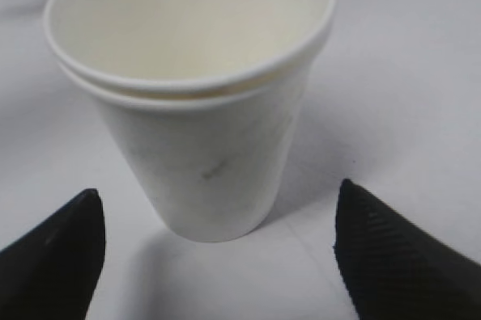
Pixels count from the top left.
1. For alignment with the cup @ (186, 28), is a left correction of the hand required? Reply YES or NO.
YES
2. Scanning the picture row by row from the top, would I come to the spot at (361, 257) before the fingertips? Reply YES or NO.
NO
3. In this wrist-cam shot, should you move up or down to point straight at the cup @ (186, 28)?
Up
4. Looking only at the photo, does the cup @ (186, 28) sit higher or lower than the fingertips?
Higher
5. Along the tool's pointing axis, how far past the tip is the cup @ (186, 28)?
4.7 cm
